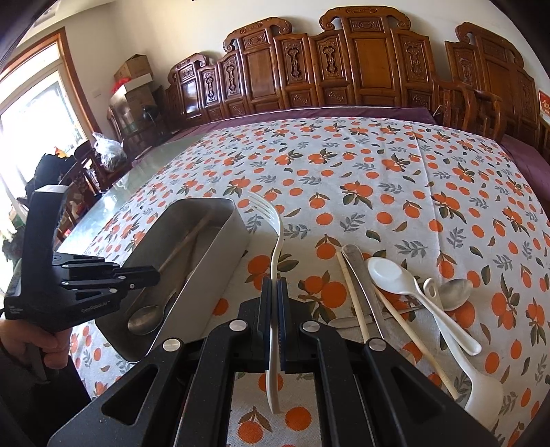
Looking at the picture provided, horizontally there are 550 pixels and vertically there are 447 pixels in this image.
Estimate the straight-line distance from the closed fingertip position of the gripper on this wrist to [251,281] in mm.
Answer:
97

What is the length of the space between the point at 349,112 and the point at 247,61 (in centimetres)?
81.2

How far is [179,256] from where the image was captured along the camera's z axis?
27.7 centimetres

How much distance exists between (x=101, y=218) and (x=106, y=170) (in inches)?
51.08

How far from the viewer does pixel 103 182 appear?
121.5 cm

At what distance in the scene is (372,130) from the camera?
0.421 meters

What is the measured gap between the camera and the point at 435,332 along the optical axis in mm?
128

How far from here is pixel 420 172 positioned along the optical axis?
0.276 meters

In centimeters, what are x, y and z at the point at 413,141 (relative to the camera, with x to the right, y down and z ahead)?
(29.7, -19.3, 35.0)

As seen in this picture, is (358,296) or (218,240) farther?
(218,240)

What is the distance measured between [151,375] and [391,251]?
0.740 ft

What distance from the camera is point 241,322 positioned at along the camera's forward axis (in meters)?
0.080

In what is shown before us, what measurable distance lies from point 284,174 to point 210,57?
1.568m

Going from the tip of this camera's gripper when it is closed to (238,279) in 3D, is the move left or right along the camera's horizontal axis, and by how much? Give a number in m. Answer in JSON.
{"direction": "left", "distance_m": 0.040}

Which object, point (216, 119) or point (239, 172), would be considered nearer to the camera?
point (239, 172)

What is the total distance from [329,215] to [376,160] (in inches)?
6.40

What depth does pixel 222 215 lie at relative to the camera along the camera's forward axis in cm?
27.3

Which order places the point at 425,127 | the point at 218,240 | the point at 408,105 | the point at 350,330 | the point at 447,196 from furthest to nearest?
1. the point at 408,105
2. the point at 425,127
3. the point at 447,196
4. the point at 218,240
5. the point at 350,330

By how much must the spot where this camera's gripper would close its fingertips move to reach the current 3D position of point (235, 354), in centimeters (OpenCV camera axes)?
(-1.5, 0.8, -6.2)

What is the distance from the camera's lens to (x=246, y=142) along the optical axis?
0.528 m

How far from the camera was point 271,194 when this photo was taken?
12.72 inches

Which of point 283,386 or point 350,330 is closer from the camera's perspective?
point 283,386

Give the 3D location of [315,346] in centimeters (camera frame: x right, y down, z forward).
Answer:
(1.6, 4.3, 7.1)

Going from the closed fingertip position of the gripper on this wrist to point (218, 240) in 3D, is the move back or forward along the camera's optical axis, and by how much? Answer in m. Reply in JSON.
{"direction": "forward", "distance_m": 0.074}

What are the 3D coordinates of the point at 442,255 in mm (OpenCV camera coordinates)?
(182, 26, 174)

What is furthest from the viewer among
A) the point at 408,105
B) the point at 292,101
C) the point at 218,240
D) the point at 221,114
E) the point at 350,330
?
the point at 221,114

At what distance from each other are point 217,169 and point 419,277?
43.2 cm
